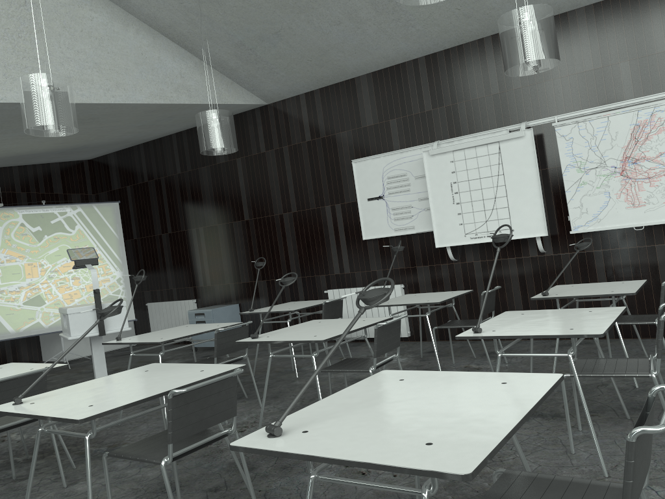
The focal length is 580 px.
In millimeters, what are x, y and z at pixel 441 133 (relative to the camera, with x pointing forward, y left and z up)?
(6479, -1231, 1304)

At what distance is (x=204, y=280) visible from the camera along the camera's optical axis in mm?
8659

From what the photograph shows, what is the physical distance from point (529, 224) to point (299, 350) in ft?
10.3

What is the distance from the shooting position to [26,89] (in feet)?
13.1

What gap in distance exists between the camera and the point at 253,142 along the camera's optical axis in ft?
26.2

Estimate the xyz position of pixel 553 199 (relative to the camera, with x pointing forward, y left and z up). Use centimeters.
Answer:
(585, -225, 50)

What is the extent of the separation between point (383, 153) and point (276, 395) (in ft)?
10.8

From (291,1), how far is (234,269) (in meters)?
3.88

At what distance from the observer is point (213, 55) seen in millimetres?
6763

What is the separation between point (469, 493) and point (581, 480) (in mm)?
1046

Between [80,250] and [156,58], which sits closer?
[80,250]

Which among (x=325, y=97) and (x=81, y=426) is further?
(x=325, y=97)

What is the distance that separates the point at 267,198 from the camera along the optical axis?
789cm

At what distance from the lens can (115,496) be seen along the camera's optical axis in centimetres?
307

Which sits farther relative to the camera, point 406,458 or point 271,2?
point 271,2

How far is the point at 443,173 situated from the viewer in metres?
6.25

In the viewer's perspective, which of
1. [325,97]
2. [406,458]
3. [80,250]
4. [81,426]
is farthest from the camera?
[325,97]

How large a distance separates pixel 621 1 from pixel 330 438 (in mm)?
5588

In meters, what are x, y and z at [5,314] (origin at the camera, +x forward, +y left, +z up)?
(7.69, 4.37, -0.87)

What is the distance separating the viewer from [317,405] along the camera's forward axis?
1908 millimetres

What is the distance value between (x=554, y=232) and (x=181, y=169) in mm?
5516

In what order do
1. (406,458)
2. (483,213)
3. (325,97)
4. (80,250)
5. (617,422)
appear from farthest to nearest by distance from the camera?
(325,97) > (483,213) > (80,250) > (617,422) > (406,458)

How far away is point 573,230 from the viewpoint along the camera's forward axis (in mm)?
5698
